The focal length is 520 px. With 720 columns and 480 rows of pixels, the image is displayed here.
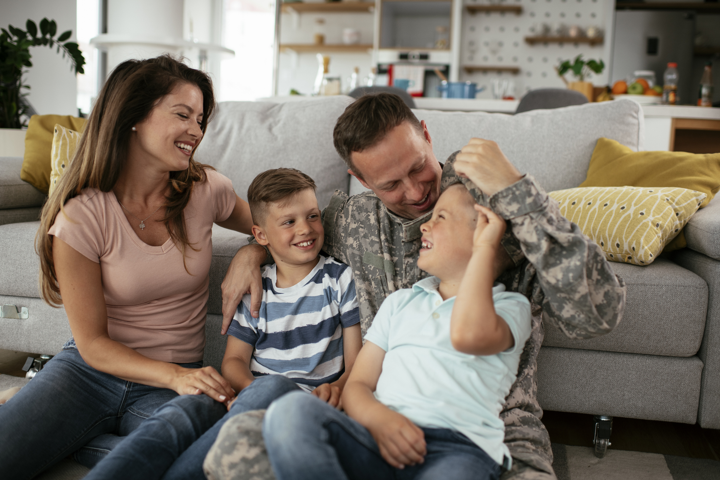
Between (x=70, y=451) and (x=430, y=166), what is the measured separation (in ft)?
3.12

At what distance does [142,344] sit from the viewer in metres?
1.22

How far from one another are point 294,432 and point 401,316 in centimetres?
32

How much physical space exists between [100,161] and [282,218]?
0.42 meters

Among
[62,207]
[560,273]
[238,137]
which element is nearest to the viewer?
[560,273]

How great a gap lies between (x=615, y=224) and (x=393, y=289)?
0.67m

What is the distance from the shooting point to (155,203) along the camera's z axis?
1268 mm

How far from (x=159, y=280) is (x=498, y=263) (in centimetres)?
76

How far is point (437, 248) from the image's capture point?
95cm

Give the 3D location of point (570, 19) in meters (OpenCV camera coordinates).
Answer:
(2.30, -2.41, 5.70)

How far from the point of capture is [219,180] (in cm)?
142

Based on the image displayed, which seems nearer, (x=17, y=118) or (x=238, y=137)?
(x=238, y=137)

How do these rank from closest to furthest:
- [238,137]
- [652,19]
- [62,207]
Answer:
[62,207], [238,137], [652,19]

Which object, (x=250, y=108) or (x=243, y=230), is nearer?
(x=243, y=230)

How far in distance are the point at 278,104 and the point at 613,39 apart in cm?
468

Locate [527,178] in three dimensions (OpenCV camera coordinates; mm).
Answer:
(271, -100, 844)

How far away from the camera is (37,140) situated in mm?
2131

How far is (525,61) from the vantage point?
5.89 metres

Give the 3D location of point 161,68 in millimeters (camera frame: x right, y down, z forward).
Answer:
(-456, -394, 1200)

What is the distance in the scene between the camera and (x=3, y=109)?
2.88 metres

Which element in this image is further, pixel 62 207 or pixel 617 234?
pixel 617 234

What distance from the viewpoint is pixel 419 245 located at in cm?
119

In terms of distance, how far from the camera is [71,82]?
467 centimetres
